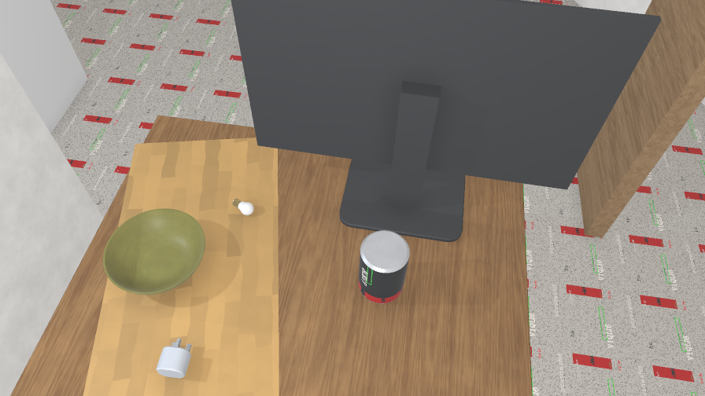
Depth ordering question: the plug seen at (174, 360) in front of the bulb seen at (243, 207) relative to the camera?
Yep.
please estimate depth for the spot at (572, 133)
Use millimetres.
797
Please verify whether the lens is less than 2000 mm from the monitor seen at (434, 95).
Yep.
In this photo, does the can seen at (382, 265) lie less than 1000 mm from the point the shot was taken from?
Yep.
